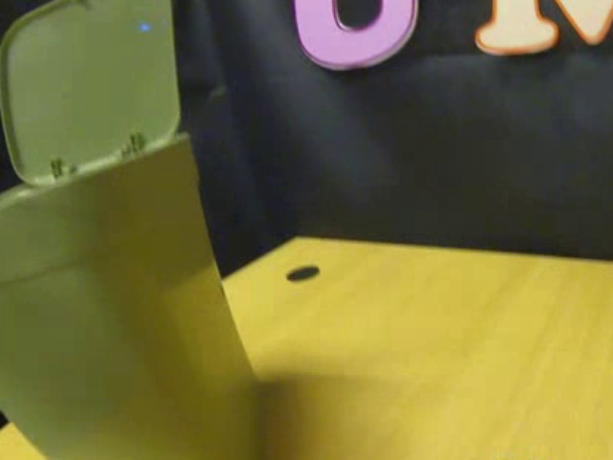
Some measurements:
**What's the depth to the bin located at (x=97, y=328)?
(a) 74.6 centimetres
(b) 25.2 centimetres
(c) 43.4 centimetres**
(b)

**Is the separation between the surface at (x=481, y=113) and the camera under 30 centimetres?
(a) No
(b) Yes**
(a)

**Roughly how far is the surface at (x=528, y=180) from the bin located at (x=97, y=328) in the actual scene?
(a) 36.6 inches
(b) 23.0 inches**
(b)

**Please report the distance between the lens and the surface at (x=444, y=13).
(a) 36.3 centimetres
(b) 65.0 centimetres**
(b)

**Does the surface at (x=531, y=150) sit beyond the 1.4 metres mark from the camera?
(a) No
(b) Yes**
(a)

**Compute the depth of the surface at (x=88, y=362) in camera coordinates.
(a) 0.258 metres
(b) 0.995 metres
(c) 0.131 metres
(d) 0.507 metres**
(a)

